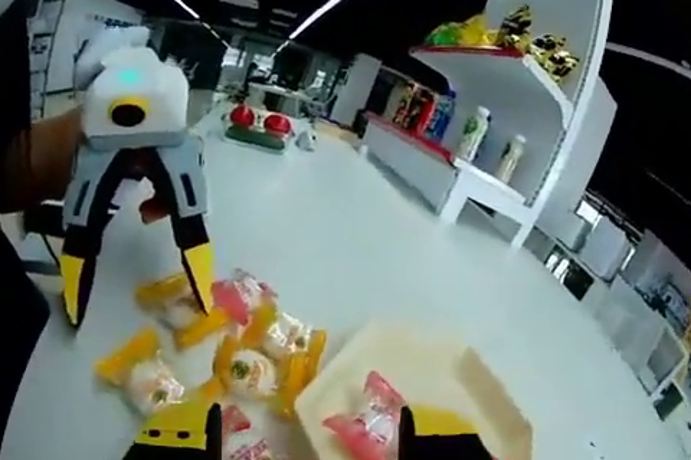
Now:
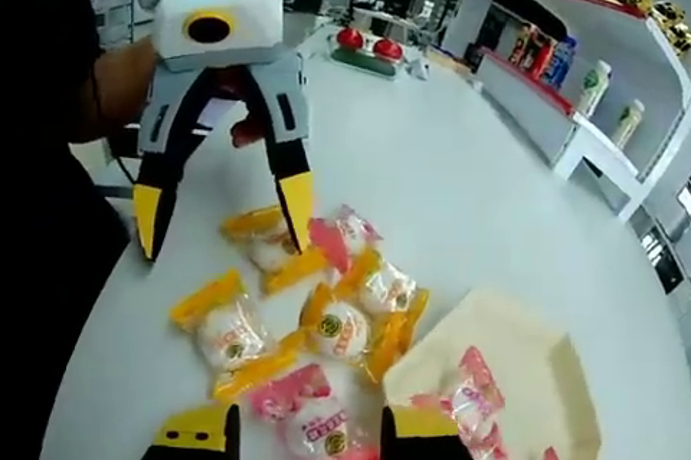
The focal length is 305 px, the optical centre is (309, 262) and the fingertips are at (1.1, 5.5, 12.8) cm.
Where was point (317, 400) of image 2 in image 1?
[240, 432]
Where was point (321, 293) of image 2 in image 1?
[229, 344]
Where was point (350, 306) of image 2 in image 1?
[255, 353]
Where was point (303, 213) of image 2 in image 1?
[206, 278]
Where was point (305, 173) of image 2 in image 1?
[206, 244]
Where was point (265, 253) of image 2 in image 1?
[176, 314]
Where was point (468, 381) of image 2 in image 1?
[375, 399]
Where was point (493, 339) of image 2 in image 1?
[394, 361]
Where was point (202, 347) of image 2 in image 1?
[130, 395]
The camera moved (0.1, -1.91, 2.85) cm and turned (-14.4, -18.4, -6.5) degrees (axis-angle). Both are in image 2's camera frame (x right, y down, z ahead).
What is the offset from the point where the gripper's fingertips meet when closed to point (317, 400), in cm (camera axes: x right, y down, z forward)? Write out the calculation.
Same point in image 1: (240, 432)
Lens distortion: too large to triangulate
Depth ≈ 14.9 cm
Right of the camera ≈ 0.4 cm
Down from the camera ≈ 7.3 cm
Offset = (right, down, depth) − fingertips = (0.4, 7.3, 14.9) − (1.1, 5.5, 12.8) = (-0.7, 1.8, 2.1) cm
Would the fingertips close on that exact spot? no
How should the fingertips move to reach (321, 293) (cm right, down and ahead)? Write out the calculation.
Same point in image 1: (229, 344)
Lens distortion: too large to triangulate
Depth ≈ 19.4 cm
Right of the camera = (x − centre x) × depth / focal length = (321 − 309) × 19.4 / 305 = 0.8 cm
Down from the camera = (y − centre y) × depth / focal length = (293 − 262) × 19.4 / 305 = 2.0 cm
Offset = (right, down, depth) − fingertips = (0.8, 2.0, 19.4) − (1.1, 5.5, 12.8) = (-0.3, -3.5, 6.6) cm
Would the fingertips close on that exact spot? no
